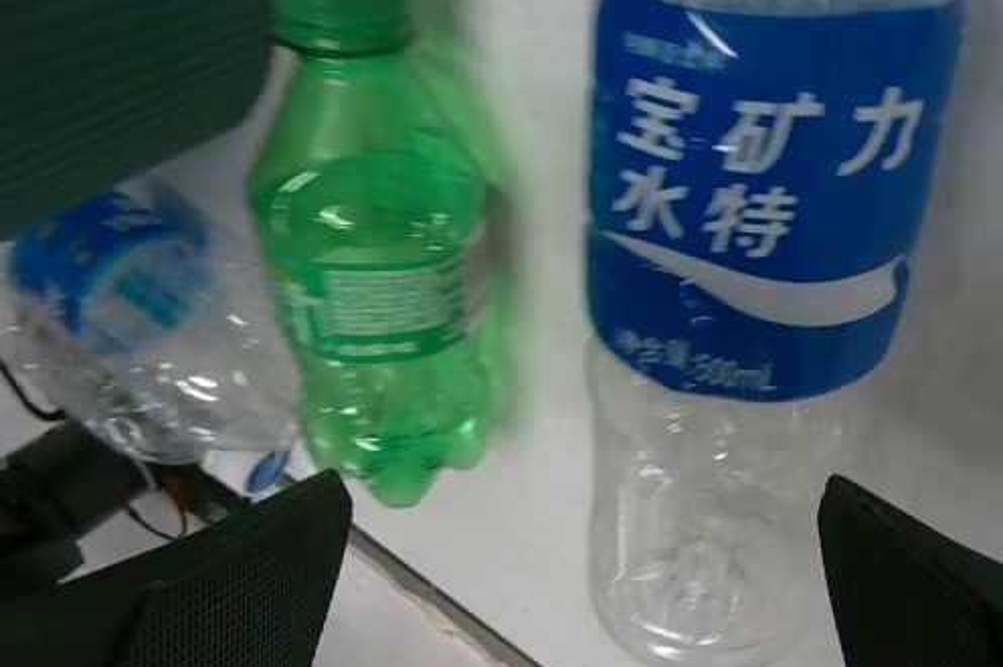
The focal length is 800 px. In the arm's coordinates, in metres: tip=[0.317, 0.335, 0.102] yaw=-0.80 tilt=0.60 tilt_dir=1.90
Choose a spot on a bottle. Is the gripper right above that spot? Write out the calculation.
Bottle: pixel (779, 41)
Spot straight below the gripper: (761, 299)
Error right in the image ≈ 0.017 m
Error up in the image ≈ 0.075 m
Image right, in the arm's axes = (cos(yaw), sin(yaw)) = (cos(-0.80), sin(-0.80)) = (0.697, -0.717)
Image up, in the arm's axes = (-sin(yaw), cos(yaw)) = (0.717, 0.697)
Move = error right * image right + error up * image up = 0.017 * (0.697, -0.717) + 0.075 * (0.717, 0.697) = (0.066, 0.040) m
Target = tip + move = (0.317, 0.335) + (0.066, 0.040) = (0.383, 0.375) m
Length of the move = sqrt(0.066^2 + 0.040^2) = 0.077 m
Lined up (within 0.02 m)? 0.077 >= 0.02, so no
